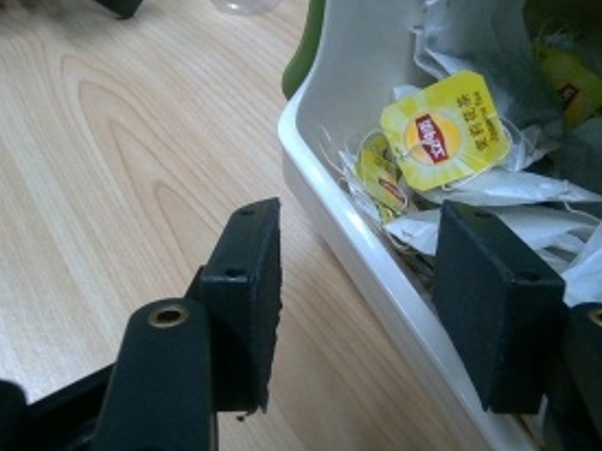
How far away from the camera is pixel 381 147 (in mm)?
161

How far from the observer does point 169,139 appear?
22.6cm

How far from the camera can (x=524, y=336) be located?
72mm

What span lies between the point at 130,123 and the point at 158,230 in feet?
0.23

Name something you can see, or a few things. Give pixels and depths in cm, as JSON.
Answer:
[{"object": "yellow tag", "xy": [445, 130], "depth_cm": 13.4}, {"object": "white wall", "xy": [342, 213], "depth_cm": 12.0}]

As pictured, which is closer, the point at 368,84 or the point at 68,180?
the point at 368,84

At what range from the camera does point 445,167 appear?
0.452ft

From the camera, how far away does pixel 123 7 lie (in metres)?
0.28

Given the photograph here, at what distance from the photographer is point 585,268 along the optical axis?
0.12 metres

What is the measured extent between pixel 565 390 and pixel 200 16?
29.0cm

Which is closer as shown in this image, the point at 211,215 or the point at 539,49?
the point at 539,49

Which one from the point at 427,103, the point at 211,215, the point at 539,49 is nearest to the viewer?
the point at 427,103

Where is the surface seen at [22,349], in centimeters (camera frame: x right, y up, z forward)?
(-9.4, -4.2, 16.3)

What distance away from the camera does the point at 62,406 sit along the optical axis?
62mm

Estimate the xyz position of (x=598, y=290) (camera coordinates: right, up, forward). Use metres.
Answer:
(0.072, -0.016, 0.112)

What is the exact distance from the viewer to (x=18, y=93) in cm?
24.6
